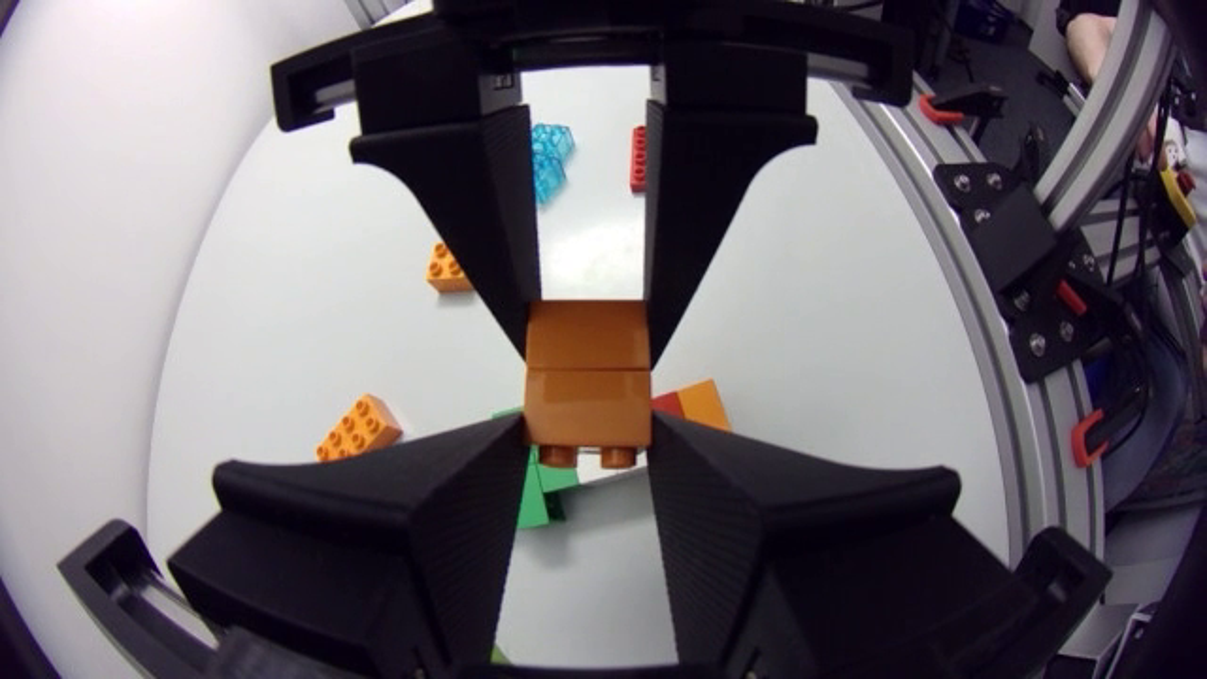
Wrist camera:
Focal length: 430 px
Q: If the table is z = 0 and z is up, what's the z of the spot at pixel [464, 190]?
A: Its height is 17.8 cm.
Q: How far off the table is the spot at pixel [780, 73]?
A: Its height is 18.8 cm.
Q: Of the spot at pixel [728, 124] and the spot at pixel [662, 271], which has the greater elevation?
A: The spot at pixel [728, 124] is higher.
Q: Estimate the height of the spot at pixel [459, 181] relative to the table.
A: Its height is 18.1 cm.
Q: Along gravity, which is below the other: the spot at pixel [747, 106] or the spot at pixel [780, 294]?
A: It's the spot at pixel [780, 294].
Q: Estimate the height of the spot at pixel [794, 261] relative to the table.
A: It's 0.0 cm up.
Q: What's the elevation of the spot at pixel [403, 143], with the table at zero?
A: Its height is 19.1 cm.
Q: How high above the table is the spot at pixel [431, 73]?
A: It's 20.0 cm up.
